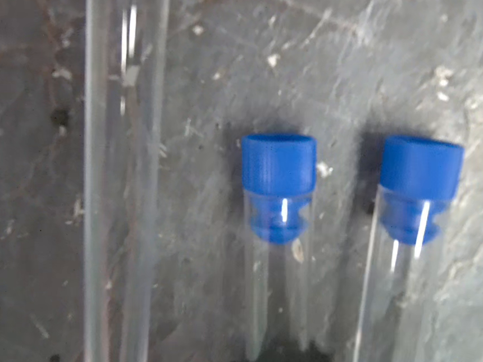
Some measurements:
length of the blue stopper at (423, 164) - 22 mm
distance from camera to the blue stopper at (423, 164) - 75 mm
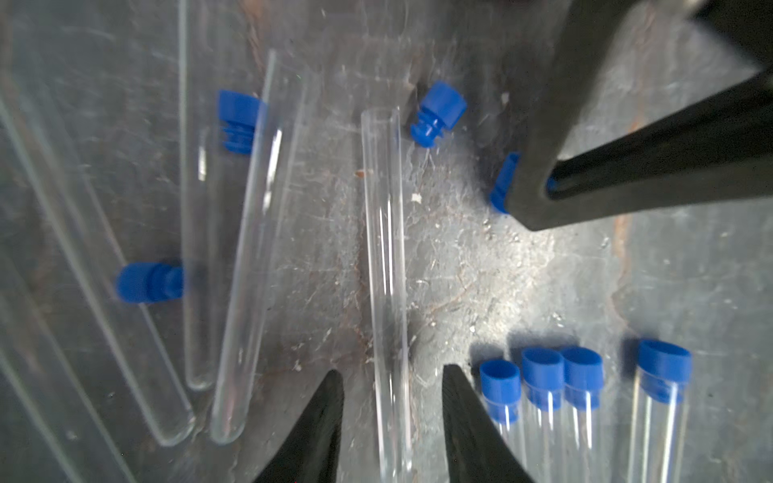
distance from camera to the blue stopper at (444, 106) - 103 mm
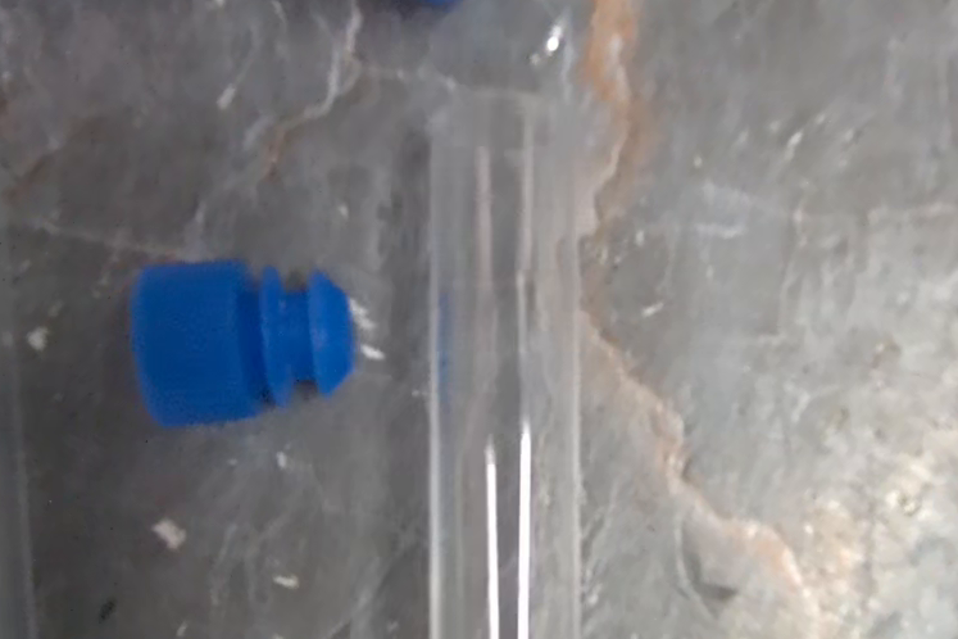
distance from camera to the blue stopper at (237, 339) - 84 mm
